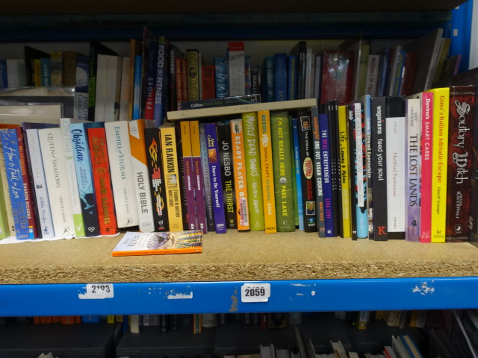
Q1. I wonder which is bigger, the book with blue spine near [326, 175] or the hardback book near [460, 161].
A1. When the book with blue spine near [326, 175] is compared to the hardback book near [460, 161], the one with the greater longest dimension is the hardback book.

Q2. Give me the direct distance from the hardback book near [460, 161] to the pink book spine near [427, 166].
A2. The distance of the hardback book near [460, 161] from the pink book spine near [427, 166] is about 5.3 cm.

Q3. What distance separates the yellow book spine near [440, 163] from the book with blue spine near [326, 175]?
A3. The vector from the yellow book spine near [440, 163] to the book with blue spine near [326, 175] has a length of 18.1 cm.

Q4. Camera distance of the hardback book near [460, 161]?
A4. The hardback book near [460, 161] appears at a camera distance of 65.7 cm.

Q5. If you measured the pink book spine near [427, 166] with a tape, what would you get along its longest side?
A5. The actual length of the pink book spine near [427, 166] is close to 24.2 cm.

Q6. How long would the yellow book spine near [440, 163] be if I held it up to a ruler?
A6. The longest side of the yellow book spine near [440, 163] is approximately 24.6 cm.

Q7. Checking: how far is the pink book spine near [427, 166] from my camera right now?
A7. The distance from the camera to the pink book spine near [427, 166] is 66.1 cm.

